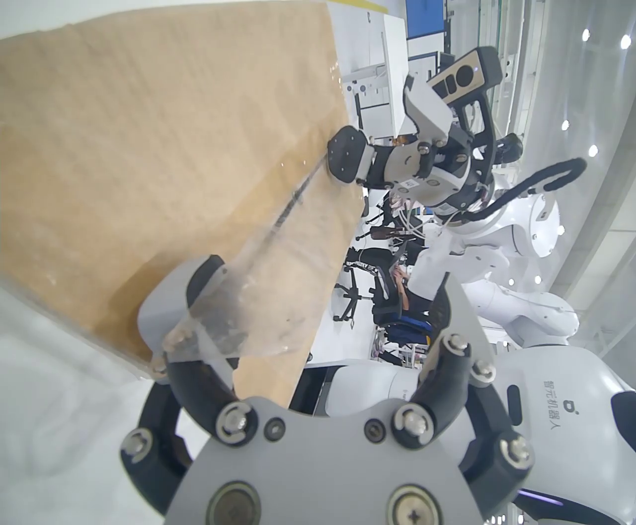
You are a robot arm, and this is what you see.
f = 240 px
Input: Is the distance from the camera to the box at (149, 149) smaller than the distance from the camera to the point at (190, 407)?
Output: No.
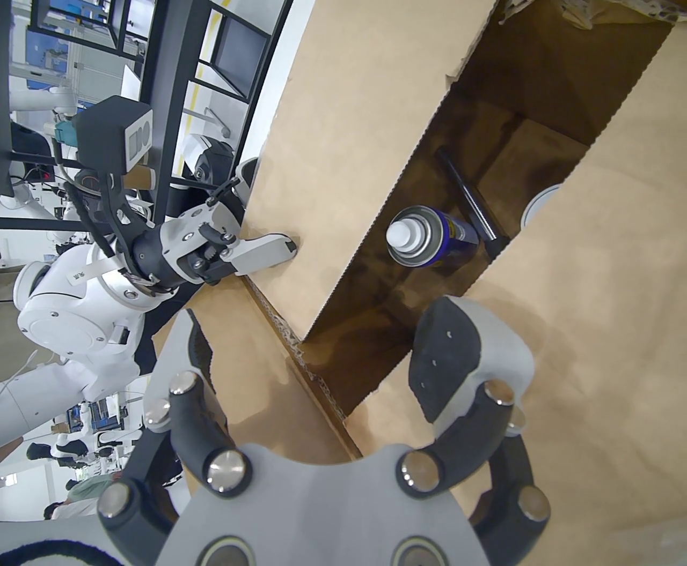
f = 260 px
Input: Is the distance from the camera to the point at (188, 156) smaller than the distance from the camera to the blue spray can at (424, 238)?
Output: No.
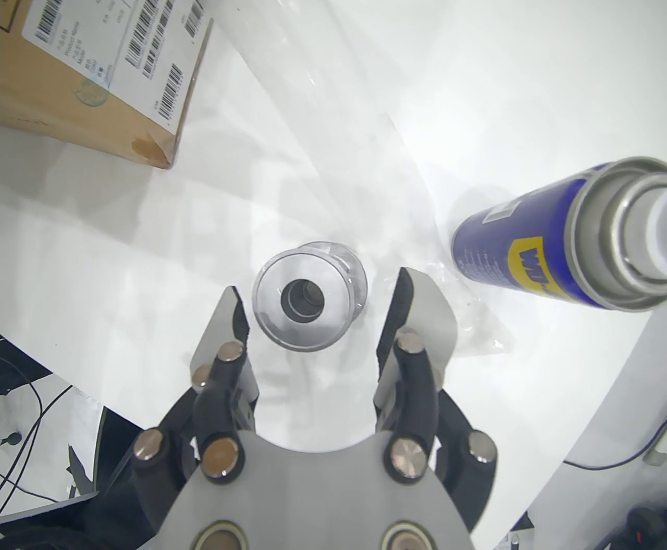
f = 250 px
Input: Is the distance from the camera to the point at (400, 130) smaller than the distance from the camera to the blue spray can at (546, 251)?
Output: No.
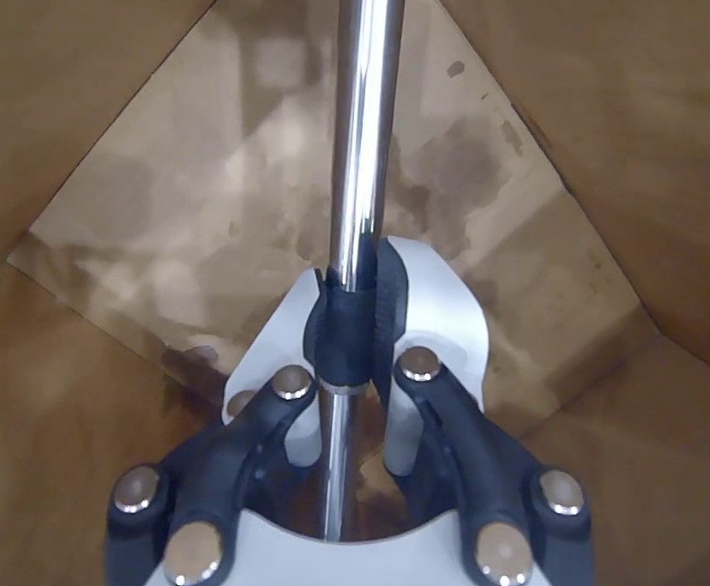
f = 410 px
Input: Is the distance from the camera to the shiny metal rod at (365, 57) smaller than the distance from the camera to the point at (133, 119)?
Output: Yes.
